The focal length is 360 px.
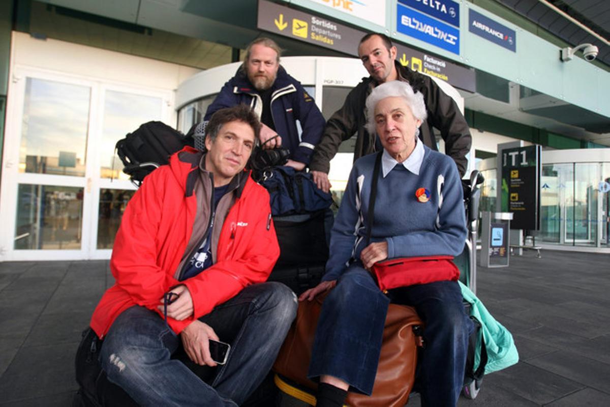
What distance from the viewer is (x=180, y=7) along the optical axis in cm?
520

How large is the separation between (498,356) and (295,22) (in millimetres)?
4600

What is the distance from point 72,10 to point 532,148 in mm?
10465

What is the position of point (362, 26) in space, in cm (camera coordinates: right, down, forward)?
(88, -273, 551)

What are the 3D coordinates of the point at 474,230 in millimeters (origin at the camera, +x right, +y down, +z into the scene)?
(1238, 195, 2617)

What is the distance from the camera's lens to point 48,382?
6.89 feet

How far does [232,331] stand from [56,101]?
6.50 metres

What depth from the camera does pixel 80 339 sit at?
279cm

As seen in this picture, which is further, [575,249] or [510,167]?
[575,249]

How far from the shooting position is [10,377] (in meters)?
2.13

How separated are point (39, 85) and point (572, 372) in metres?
7.93

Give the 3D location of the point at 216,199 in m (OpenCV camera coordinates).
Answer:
(-0.45, -0.02, 1.82)

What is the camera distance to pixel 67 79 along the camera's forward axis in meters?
6.22

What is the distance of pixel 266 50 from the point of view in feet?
7.79

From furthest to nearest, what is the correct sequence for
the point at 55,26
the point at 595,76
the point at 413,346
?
the point at 595,76, the point at 55,26, the point at 413,346

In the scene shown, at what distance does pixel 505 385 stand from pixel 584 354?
1.06 meters

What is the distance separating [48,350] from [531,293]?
552cm

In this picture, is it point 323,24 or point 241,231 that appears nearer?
point 241,231

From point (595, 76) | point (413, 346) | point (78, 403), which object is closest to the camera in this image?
point (413, 346)

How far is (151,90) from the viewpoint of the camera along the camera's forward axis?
6.82m

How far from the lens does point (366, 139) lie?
2.45m

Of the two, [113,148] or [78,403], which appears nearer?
[78,403]

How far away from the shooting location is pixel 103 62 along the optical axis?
21.2 feet
